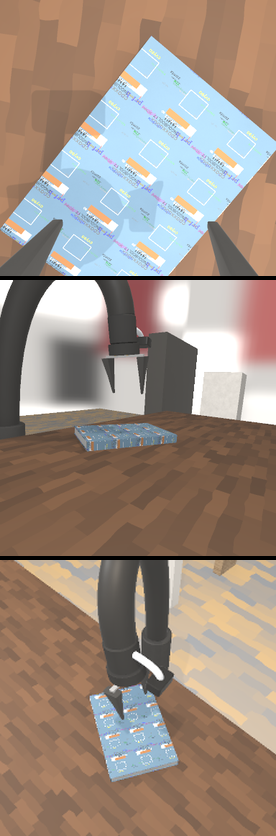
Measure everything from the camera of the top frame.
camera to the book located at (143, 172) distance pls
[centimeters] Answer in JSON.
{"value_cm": 23.3}
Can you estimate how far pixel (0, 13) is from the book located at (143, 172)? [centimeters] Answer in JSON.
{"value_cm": 20.9}
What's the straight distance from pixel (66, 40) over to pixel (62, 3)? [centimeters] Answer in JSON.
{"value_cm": 3.5}
